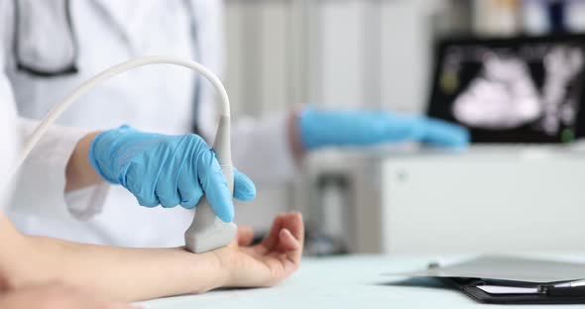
**Give me the longest visible dimension of the blue latex glove @ 374,129.**
22 centimeters

**What depth would a depth sensor at the camera report for the blue latex glove @ 374,129?**
147 centimeters

